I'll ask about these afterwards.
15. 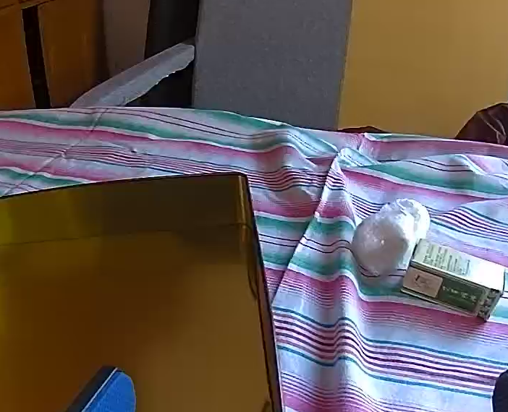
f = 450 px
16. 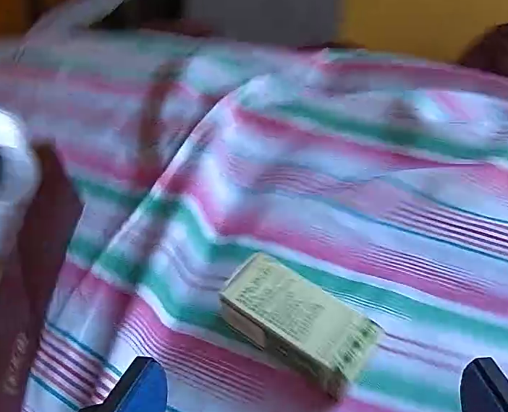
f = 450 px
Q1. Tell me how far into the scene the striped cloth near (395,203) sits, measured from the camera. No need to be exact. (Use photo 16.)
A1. 27 cm.

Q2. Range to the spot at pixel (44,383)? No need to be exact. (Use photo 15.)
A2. 25 cm.

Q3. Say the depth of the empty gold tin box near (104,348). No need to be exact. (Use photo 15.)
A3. 28 cm.

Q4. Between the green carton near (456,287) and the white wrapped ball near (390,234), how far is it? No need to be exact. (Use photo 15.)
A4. 7 cm.

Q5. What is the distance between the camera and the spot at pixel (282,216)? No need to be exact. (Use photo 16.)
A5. 28 cm.

